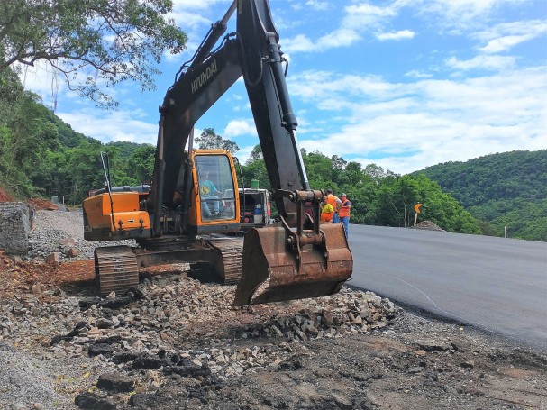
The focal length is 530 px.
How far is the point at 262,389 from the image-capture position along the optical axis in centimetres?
452

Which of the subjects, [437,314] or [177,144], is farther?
[177,144]

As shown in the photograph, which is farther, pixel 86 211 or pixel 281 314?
pixel 86 211

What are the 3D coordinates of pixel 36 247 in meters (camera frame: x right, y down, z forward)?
(-6.68, 1.19, 15.05)

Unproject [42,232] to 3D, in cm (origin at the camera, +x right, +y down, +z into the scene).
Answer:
(-853, 100, 1976)

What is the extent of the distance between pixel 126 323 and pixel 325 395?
3.64 m

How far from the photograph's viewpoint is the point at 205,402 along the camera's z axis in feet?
14.0

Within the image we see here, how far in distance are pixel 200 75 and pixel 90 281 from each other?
511 centimetres

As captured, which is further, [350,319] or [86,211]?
[86,211]

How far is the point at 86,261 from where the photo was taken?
1327 centimetres

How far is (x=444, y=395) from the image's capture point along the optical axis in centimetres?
444

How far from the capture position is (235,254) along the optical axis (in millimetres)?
9758

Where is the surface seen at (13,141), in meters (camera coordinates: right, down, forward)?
(-20.26, -4.91, 41.55)

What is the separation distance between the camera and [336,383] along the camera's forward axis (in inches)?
184

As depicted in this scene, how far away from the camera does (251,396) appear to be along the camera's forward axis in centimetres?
436

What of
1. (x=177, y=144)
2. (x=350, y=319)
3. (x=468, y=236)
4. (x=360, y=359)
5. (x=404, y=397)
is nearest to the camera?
(x=404, y=397)

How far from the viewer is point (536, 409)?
13.7ft

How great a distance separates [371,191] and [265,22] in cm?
4396

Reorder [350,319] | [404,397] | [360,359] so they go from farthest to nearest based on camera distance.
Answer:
1. [350,319]
2. [360,359]
3. [404,397]

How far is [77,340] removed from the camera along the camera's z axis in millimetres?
6209

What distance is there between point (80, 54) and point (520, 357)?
33.3 ft

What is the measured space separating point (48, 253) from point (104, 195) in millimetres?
6051

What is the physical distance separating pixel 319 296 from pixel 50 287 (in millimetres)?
6298
